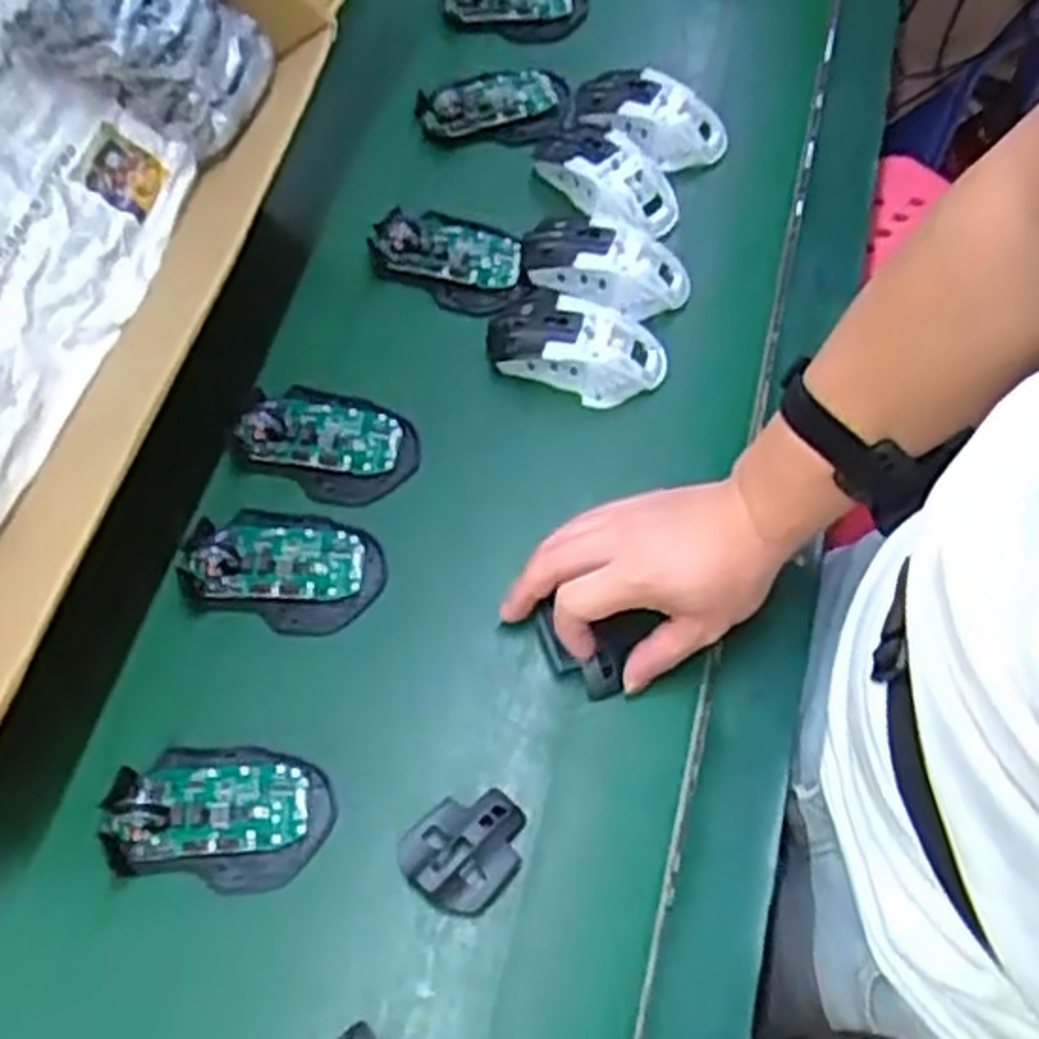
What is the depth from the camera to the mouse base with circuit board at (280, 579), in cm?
64.6
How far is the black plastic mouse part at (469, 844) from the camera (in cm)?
57.9
